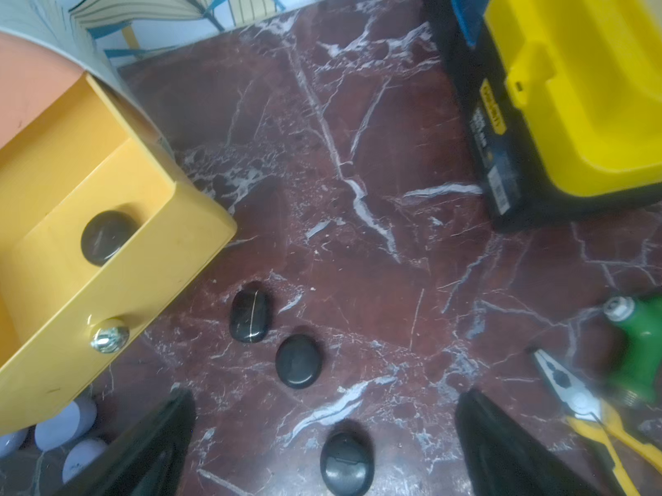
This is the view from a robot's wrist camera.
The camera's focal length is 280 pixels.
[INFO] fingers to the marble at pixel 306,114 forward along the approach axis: 35.1cm
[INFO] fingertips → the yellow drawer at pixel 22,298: 33.5cm
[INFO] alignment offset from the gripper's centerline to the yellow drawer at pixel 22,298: left: 28.9cm, then down: 7.5cm
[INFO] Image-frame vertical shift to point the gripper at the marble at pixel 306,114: up
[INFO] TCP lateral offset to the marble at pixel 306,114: left: 2.5cm
